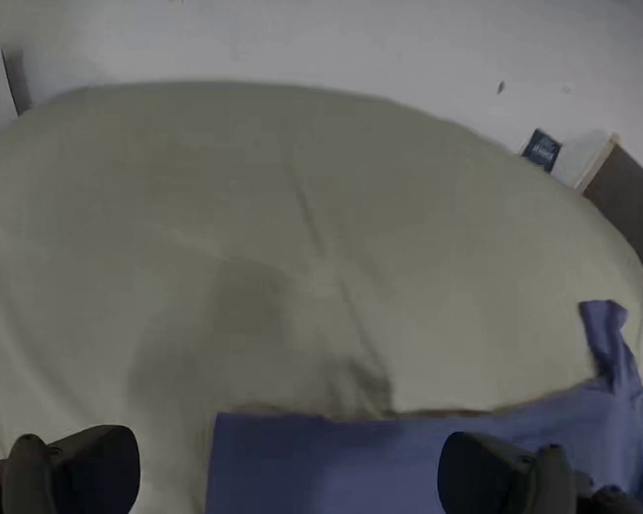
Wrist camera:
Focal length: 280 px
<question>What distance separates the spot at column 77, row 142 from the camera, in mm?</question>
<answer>About 309 mm.</answer>
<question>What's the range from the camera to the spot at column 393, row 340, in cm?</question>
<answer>About 18.6 cm.</answer>
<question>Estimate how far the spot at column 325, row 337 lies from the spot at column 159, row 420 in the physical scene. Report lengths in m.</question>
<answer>About 0.116 m.</answer>
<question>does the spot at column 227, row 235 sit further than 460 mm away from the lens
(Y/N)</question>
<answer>N.</answer>
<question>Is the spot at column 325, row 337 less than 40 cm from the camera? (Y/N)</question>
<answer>Y.</answer>
